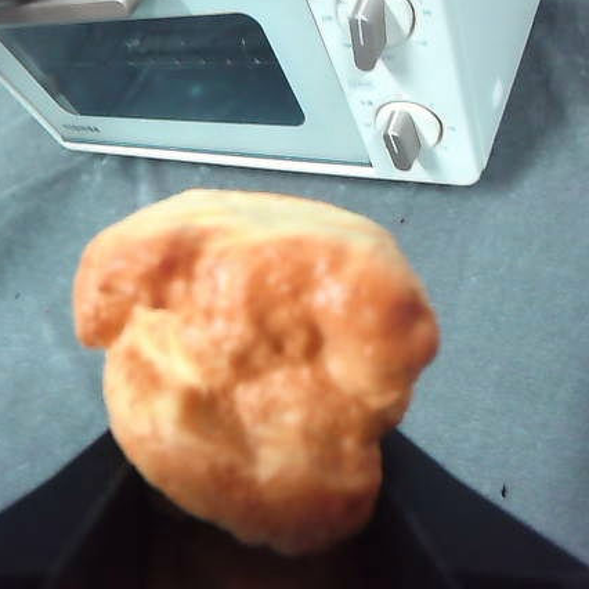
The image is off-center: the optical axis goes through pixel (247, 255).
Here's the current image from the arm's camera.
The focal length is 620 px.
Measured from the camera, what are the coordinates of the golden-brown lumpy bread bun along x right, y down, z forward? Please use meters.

(0.001, 0.013, 0.076)

